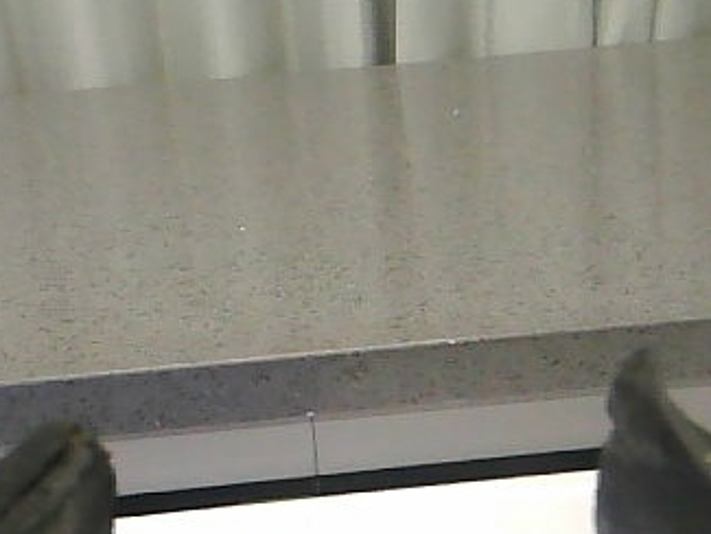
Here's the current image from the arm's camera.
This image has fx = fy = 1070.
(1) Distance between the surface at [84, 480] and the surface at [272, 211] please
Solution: 70.0 centimeters
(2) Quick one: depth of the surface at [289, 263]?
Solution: 70.7 centimeters
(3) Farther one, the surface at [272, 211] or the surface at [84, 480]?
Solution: the surface at [272, 211]
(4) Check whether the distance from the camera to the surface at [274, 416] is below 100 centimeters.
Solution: yes
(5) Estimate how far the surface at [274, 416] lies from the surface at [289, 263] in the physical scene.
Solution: 13.2 centimeters
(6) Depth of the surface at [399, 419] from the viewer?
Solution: 61.4 centimeters
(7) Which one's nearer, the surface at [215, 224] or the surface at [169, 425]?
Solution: the surface at [169, 425]
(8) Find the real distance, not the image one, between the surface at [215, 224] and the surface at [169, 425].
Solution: 21.3 centimeters
